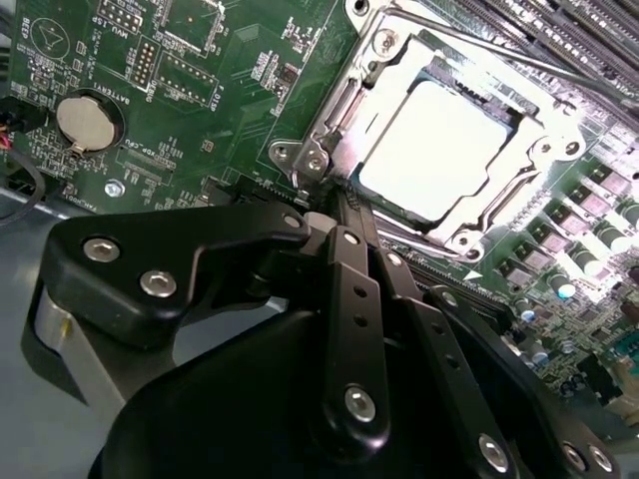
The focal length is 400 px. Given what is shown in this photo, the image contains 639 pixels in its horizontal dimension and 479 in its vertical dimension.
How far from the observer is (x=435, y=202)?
0.155 m

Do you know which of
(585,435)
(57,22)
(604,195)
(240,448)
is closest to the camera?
(240,448)

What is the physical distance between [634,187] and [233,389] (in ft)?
0.580

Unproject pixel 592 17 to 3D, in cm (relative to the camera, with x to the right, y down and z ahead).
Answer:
(8.7, -7.0, 12.4)

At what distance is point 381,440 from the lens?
6.1 cm

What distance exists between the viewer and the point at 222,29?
0.130 m

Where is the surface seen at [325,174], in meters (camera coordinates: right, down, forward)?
(0.003, -0.024, 0.150)

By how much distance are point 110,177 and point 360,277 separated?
0.117 metres

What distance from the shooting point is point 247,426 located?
0.062 metres

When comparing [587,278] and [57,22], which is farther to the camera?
[587,278]

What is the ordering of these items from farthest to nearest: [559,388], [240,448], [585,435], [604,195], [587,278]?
[559,388]
[587,278]
[604,195]
[585,435]
[240,448]

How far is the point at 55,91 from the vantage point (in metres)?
0.141

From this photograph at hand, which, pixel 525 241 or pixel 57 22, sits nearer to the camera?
pixel 57 22

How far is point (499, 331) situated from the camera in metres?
0.189

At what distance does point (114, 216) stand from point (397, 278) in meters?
0.076

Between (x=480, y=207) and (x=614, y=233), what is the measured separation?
6.1cm

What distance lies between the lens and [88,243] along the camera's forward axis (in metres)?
0.074

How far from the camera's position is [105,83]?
0.458 ft

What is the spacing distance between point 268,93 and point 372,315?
92mm

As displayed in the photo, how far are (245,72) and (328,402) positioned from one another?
0.378ft

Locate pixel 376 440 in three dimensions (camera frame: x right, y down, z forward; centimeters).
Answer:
(0.9, 3.2, 6.1)

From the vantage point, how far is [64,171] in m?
0.158
